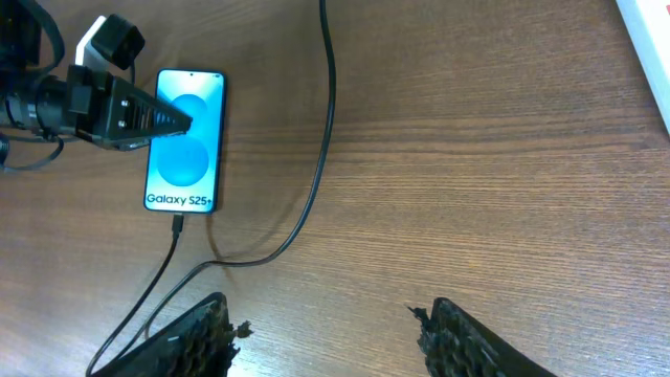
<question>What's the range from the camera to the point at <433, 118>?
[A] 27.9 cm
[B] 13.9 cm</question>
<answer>A</answer>
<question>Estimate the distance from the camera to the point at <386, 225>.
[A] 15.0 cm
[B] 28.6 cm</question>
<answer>B</answer>
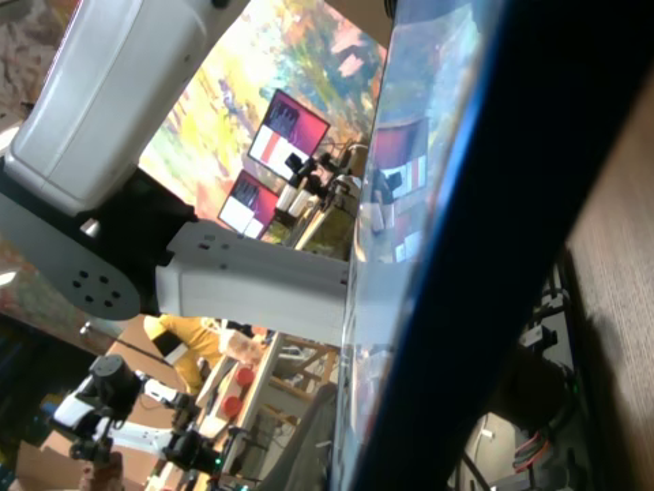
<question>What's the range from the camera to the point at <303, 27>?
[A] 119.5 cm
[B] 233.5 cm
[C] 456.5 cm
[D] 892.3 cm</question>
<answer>B</answer>
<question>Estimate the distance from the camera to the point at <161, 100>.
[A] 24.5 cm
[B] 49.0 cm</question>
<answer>A</answer>
